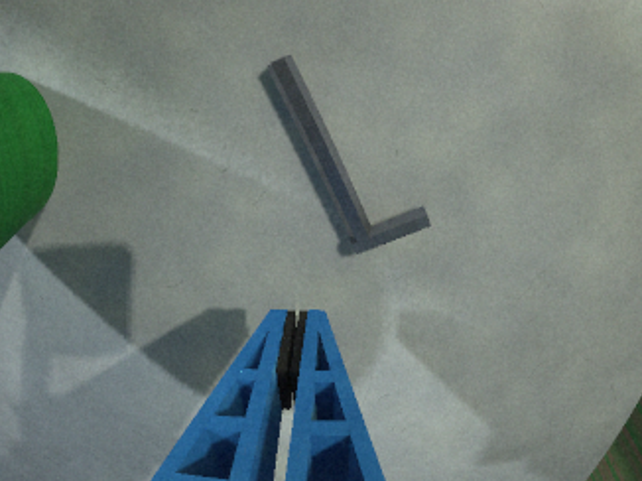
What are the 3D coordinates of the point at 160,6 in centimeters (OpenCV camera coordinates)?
(-4.9, -7.3, 9.4)

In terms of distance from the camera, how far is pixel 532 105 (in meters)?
0.104

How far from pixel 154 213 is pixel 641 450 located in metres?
0.815

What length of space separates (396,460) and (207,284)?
145mm

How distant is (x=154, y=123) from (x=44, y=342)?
5.35 inches

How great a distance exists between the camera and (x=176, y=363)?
15.5 cm

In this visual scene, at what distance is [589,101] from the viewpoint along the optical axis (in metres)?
0.101

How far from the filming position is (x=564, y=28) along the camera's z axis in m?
0.091

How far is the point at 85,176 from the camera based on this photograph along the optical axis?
0.118 meters

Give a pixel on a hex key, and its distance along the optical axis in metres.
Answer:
(335, 166), 0.109 metres

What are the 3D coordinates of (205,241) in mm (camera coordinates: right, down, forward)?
(-41, 0, 129)

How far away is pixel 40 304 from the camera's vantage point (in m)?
0.145

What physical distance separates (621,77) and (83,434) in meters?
0.338

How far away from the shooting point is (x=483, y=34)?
9.6 centimetres

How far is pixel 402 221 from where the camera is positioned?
0.384 feet
